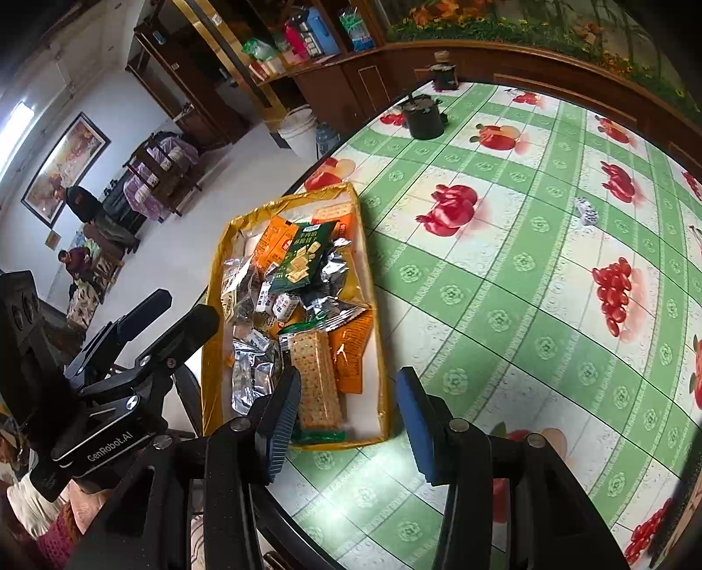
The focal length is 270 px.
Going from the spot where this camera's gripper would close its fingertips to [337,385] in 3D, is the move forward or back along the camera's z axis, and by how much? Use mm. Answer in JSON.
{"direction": "forward", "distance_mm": 105}

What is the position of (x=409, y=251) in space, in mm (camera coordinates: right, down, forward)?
(67, -55, 282)

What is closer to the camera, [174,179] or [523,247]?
[523,247]

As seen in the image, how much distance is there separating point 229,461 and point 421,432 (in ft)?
0.202

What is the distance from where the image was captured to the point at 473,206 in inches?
10.81

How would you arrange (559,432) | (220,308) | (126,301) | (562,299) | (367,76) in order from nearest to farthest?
(559,432) → (562,299) → (220,308) → (367,76) → (126,301)

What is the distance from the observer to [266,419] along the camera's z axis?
85 mm

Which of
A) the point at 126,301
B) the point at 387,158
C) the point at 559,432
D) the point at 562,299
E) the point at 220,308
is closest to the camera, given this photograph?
the point at 559,432

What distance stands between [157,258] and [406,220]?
299.4 cm

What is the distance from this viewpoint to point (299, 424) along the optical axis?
8.57 inches

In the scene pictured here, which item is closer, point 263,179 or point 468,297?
point 468,297

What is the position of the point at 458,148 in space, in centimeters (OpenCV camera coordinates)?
(16.4, -22.7, 32.6)

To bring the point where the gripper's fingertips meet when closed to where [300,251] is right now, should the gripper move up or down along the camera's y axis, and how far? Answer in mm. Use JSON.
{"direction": "up", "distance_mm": 88}

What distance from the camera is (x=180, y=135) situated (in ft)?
10.668

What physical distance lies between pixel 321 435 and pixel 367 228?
0.777 ft

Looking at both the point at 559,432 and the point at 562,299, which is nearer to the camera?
the point at 559,432

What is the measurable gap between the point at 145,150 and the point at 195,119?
1.492 m

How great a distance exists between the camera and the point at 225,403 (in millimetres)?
263

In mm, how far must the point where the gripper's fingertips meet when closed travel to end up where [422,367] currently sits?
116

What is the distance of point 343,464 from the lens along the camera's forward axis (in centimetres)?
21.0

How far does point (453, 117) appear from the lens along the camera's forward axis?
36.7 centimetres

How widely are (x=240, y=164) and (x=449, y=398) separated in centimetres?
304.4

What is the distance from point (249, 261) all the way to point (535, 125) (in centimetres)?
49.3

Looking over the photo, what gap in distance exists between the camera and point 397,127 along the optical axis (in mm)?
405

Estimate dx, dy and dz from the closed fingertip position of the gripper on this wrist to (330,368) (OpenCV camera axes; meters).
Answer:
(-0.016, 0.021, 0.100)

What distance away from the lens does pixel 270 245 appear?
309 mm

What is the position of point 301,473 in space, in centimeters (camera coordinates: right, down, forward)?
(-4.4, 16.3, 21.8)
